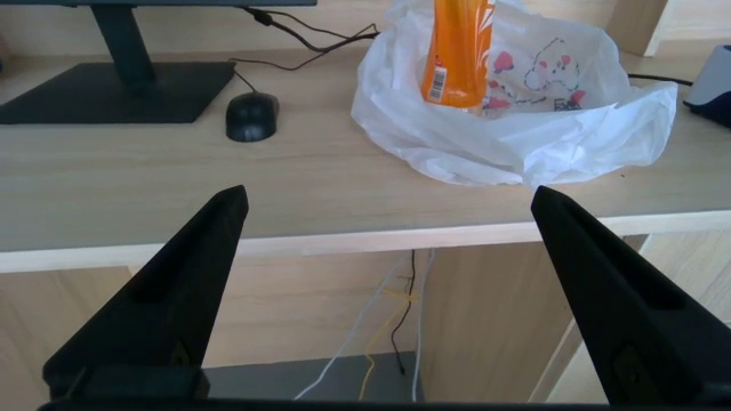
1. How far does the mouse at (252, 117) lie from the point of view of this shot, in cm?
About 37.5 centimeters
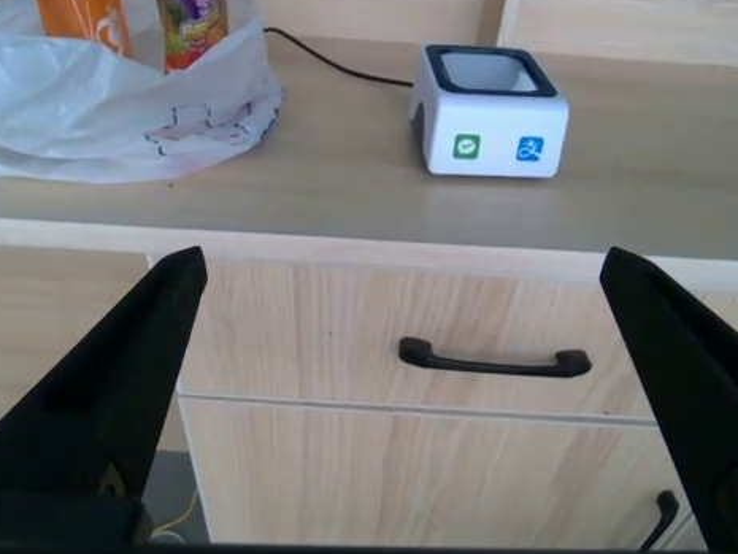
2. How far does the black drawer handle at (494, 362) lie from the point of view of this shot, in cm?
About 37.0 centimeters
